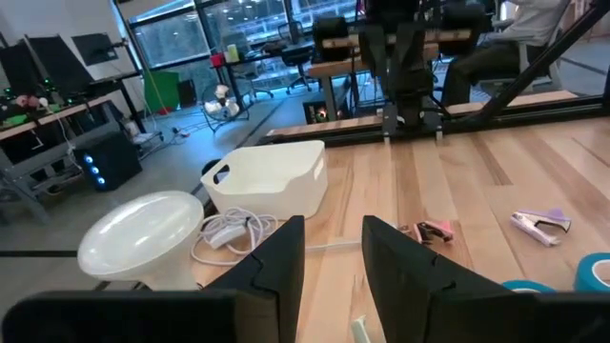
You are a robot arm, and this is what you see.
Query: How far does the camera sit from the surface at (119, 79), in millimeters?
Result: 3522 mm
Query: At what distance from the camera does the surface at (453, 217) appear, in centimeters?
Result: 41.9 cm
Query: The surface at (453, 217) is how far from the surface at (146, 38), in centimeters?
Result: 506.0 cm
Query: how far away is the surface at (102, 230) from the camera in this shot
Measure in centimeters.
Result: 23.2 cm
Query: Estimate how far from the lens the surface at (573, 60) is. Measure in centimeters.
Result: 329.1 cm
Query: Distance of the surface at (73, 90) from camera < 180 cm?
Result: No
